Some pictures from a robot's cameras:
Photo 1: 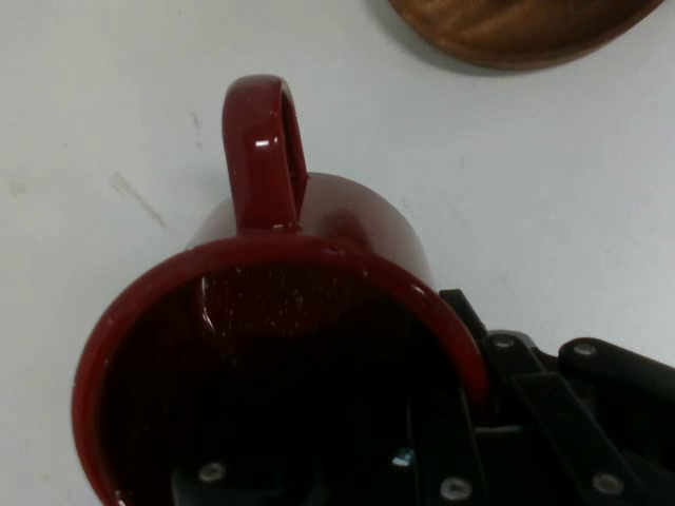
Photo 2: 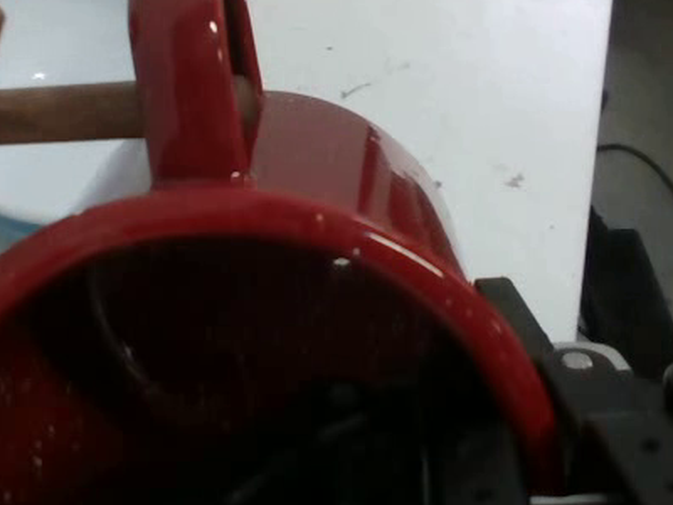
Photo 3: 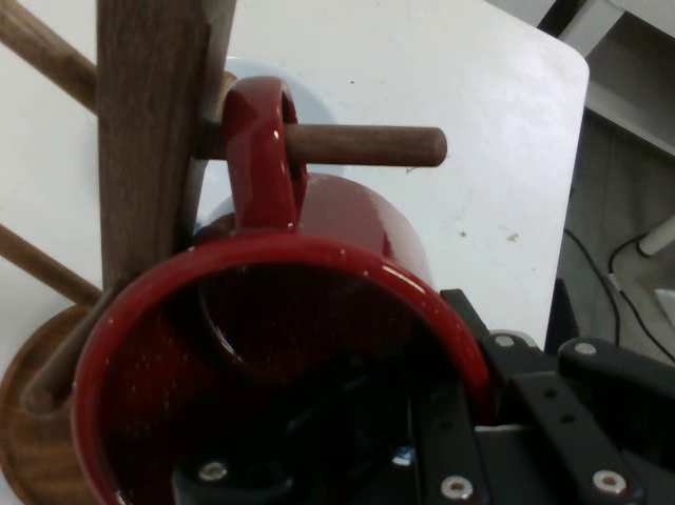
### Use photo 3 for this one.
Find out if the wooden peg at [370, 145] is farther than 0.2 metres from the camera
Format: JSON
{"estimate": false}

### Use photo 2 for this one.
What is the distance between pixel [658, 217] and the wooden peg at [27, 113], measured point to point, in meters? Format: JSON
{"estimate_m": 1.227}

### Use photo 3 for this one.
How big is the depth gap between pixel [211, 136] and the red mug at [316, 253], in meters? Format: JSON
{"estimate_m": 0.038}

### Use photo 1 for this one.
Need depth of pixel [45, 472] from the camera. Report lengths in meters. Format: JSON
{"estimate_m": 0.314}

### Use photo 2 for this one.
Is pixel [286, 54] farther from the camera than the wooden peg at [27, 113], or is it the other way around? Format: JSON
{"estimate": "pixel [286, 54]"}

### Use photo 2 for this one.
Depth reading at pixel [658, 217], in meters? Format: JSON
{"estimate_m": 1.308}

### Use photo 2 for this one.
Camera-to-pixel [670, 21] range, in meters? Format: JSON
{"estimate_m": 1.492}

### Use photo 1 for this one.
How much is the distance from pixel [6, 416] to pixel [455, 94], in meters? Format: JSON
{"estimate_m": 0.268}

